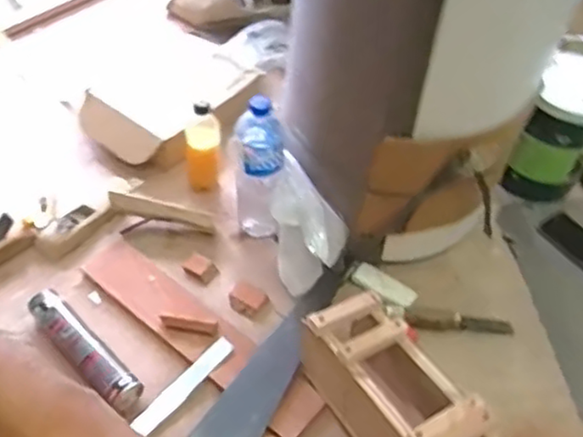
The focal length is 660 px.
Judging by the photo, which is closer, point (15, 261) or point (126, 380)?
point (126, 380)

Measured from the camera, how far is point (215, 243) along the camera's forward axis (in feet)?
3.69

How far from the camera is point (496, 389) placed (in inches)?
39.34

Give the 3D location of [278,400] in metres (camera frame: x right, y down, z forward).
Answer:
(-0.017, 0.251, 0.916)

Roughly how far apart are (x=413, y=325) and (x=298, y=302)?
0.606 ft

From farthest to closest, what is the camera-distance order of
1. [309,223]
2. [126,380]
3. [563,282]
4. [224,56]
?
[224,56], [563,282], [309,223], [126,380]

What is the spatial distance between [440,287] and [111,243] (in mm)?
544

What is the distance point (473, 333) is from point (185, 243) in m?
0.49

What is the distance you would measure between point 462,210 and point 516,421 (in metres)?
0.32

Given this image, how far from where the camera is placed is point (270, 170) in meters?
1.02

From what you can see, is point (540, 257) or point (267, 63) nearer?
point (540, 257)

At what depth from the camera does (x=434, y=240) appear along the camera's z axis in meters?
1.13

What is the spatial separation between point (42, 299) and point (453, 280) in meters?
0.64

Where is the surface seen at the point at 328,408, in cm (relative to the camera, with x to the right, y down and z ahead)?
(5.1, 26.2, 91.4)

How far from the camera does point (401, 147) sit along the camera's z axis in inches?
34.70

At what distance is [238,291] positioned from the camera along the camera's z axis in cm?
103.1

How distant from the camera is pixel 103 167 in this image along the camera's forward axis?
46.34 inches

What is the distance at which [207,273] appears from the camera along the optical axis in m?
1.06

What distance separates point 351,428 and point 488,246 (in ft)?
1.30

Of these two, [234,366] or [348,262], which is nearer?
[234,366]

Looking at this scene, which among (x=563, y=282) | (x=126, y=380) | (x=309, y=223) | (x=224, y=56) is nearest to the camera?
(x=126, y=380)

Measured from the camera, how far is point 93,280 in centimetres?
103.5

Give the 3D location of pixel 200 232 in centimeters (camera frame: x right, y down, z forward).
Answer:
(-15.5, 2.5, 113.3)
